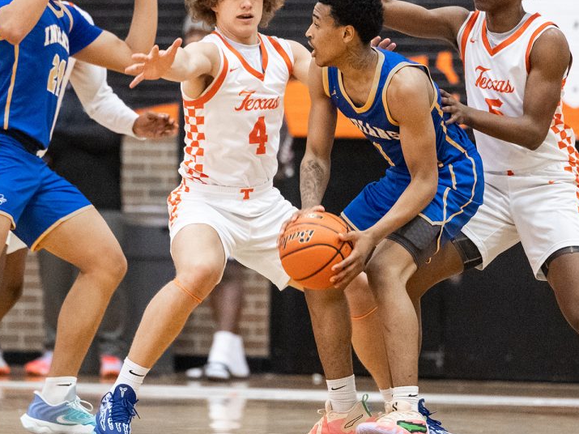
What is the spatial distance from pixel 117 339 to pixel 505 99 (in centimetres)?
812

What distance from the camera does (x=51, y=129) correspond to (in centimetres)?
1147

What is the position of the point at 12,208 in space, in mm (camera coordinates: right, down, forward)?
(-1125, -35, 10823)

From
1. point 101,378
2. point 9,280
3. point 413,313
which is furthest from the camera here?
point 101,378

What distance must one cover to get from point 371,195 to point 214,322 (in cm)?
928

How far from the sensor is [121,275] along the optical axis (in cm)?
1133

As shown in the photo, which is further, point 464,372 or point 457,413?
point 464,372

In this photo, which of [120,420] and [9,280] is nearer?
[120,420]

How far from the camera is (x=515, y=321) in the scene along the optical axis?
1957 cm

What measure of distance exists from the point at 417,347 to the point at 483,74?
4.90 feet

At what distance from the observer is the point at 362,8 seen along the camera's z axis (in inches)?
412

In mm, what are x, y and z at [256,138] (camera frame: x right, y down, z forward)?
(-141, -336, 11325)

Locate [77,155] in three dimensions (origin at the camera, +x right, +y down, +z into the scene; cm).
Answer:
(-151, -43, 1892)

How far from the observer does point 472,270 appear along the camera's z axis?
19.4 metres

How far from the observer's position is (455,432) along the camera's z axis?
1260cm

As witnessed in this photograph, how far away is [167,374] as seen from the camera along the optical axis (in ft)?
63.9

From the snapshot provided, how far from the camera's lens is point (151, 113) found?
1200 centimetres

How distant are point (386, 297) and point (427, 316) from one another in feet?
30.9

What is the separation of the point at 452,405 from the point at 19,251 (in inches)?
168

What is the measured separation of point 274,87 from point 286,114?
26.5 ft

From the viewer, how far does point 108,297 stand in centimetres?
1135

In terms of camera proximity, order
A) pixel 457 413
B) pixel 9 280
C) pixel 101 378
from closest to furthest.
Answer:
pixel 9 280, pixel 457 413, pixel 101 378

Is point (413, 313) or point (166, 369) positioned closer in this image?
point (413, 313)
